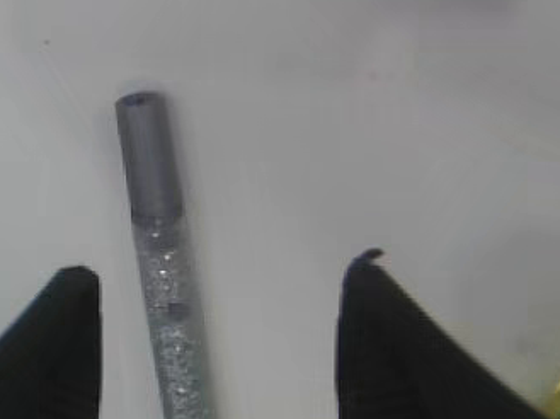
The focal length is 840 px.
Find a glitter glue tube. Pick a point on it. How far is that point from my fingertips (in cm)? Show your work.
Where the fingertips would meet: pixel (217, 327), depth ≈ 12.0 cm
Glitter glue tube: pixel (176, 326), depth ≈ 22.3 cm
Forward = object depth − fingertip depth = 22.3 − 12.0 = 10.3 cm
Right of the fingertips ≈ -0.9 cm
Down from the fingertips ≈ 2.7 cm
Straight-line distance = √(forward² + right² + down²) = √(10.3² + (-0.9)² + 2.7²) = 10.7 cm
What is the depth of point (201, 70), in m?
0.210
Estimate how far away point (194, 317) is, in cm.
22.8
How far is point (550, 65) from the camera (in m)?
0.195
